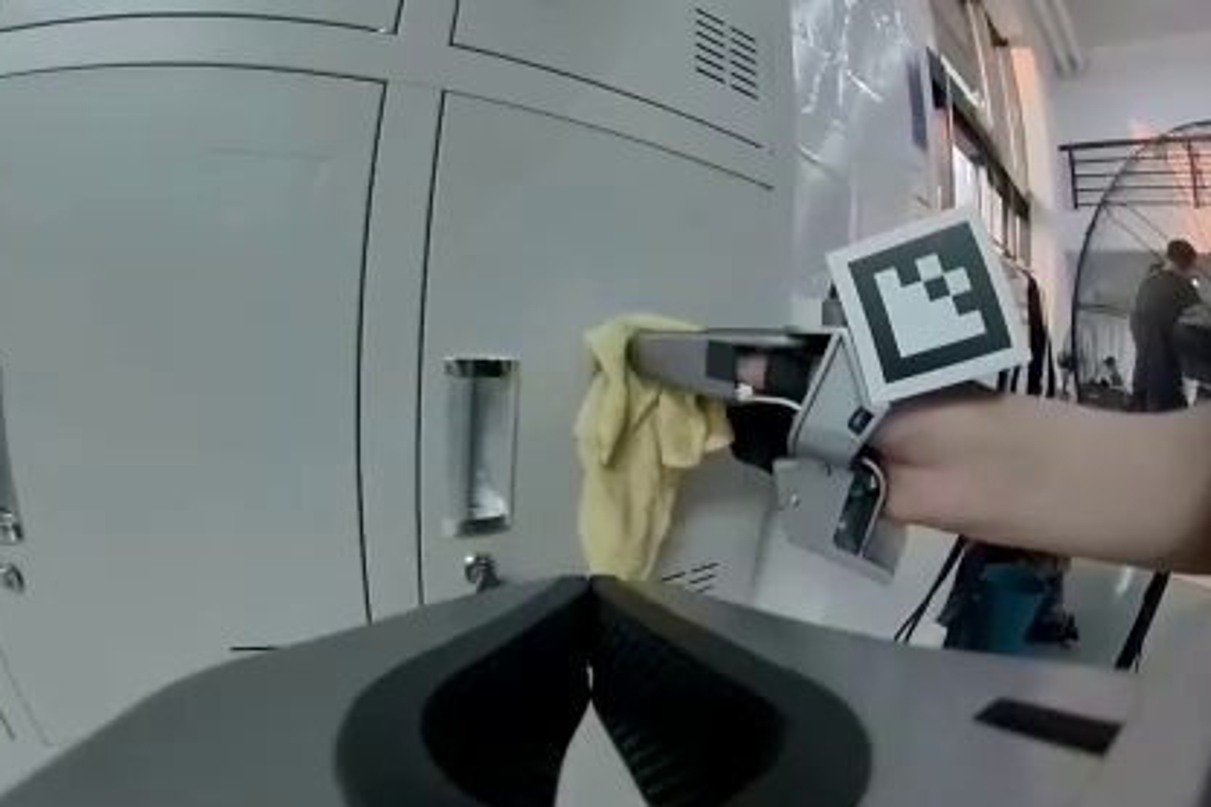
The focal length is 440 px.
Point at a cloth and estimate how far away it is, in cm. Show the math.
Position in the image: (628, 439)
Opposite edges: (576, 448), (727, 448)
Apparent span = 727 - 576 = 151 px
True span ~ 9.1 cm
Depth = focal length * true span / apparent span = 440 * 9.1 / 151 = 26.5 cm
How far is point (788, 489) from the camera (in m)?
0.200
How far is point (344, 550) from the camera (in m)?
0.216
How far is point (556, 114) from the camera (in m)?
0.244
